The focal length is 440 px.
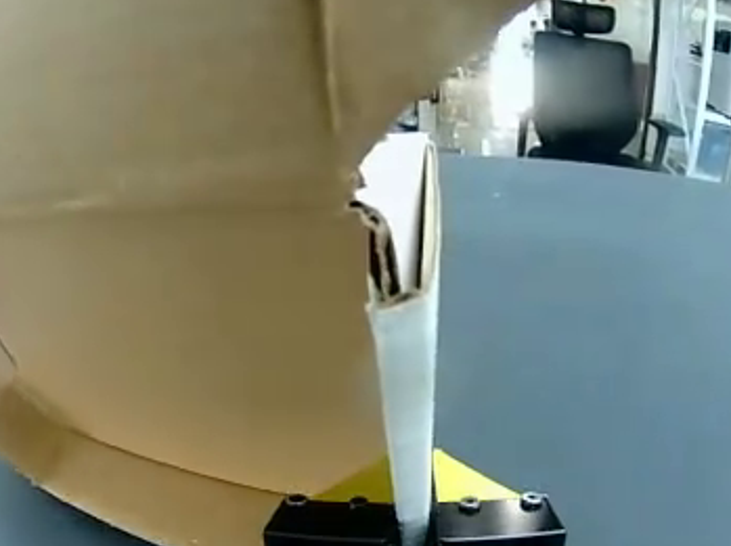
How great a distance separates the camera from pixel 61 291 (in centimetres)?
10.9

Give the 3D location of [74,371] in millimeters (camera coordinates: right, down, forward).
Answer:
(-106, 32, 130)

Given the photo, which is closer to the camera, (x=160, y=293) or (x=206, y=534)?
(x=160, y=293)

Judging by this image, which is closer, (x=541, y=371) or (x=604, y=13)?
(x=541, y=371)

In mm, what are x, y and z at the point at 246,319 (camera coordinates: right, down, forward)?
(-27, 10, 97)

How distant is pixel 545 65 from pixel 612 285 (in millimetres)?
1698

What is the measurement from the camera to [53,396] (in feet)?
0.485

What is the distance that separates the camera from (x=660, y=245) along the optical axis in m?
0.304

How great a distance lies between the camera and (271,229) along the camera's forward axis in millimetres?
81

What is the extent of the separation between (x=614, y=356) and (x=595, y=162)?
61.69 inches

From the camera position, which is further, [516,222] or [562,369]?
[516,222]

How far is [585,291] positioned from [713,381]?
10.4 cm

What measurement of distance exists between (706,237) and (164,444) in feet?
1.419

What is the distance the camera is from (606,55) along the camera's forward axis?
149.5cm

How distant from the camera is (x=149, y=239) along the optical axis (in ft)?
0.296

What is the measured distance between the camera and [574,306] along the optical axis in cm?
24.8

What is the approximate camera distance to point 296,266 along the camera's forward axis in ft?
0.280
